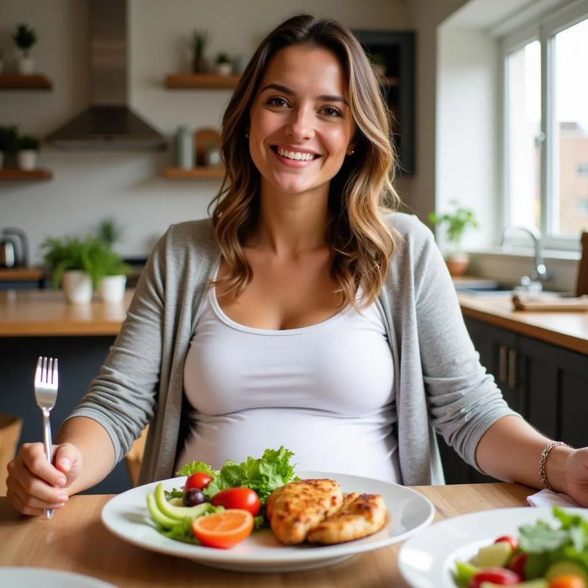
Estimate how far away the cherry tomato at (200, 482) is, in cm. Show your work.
Edges: (185, 481), (212, 480)
True size ≈ 3.2 cm
Size in the image = √((212 − 185)² + (481 − 480)²) = 27 px
Focal length ≈ 790 px
Depth = focal length × true size ÷ size in the image = 790 × 3.2 ÷ 27 = 93.6 cm
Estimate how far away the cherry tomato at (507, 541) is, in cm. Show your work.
Edges: (495, 539), (517, 545)
True size ≈ 2.2 cm
Size in the image = √((517 − 495)² + (545 − 539)²) = 23 px
Depth = focal length × true size ÷ size in the image = 790 × 2.2 ÷ 23 = 75.6 cm
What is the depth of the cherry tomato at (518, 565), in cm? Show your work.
Edges: (520, 551), (520, 579)
True size ≈ 2.5 cm
Size in the image = 579 − 551 = 28 px
Depth = focal length × true size ÷ size in the image = 790 × 2.5 ÷ 28 = 70.5 cm
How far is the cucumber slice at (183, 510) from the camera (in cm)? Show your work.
Edges: (154, 490), (205, 512)
True size ≈ 6.2 cm
Size in the image = √((205 − 154)² + (512 − 490)²) = 56 px
Depth = focal length × true size ÷ size in the image = 790 × 6.2 ÷ 56 = 87.5 cm
